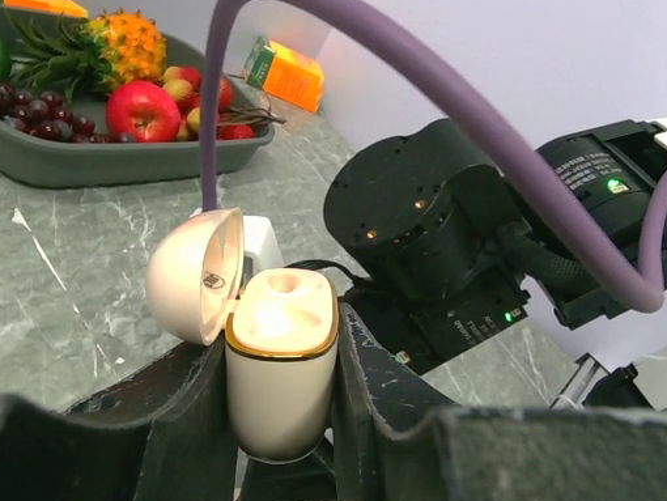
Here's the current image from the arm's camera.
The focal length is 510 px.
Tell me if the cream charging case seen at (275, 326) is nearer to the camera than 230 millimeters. yes
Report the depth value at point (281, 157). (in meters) 0.755 meters
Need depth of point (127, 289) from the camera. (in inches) 16.9 inches
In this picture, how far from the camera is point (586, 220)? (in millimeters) 111 millimeters
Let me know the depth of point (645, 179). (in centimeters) 23.1 centimeters
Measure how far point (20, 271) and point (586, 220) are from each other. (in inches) 16.1 inches
